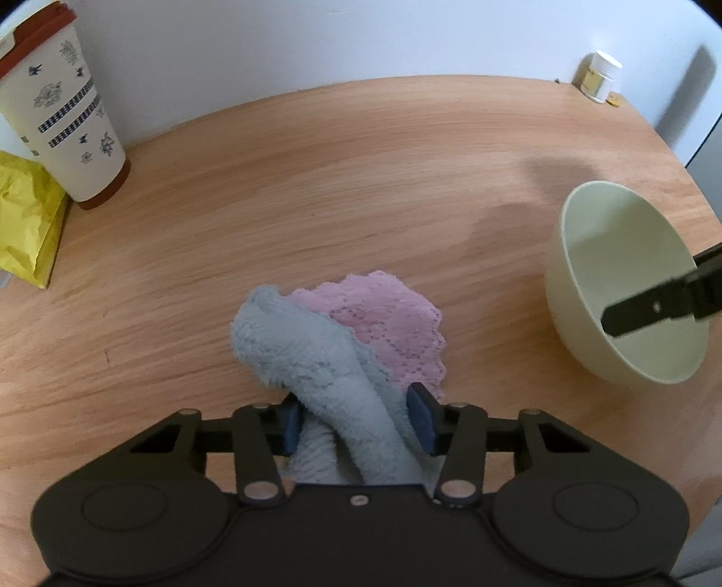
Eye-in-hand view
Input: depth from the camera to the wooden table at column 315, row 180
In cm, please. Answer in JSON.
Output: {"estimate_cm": 23}
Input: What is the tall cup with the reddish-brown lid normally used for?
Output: Holding drinks
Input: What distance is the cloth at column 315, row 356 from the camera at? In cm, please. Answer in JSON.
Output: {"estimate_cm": 12}
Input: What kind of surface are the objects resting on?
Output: A wooden tabletop
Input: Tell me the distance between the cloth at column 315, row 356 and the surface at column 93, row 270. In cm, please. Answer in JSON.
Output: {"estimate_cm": 21}
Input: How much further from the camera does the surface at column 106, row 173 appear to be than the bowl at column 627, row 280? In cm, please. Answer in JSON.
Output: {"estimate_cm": 4}
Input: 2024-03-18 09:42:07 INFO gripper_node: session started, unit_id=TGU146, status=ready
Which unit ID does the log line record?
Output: TGU146
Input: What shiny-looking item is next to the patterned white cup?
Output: A yellow packet
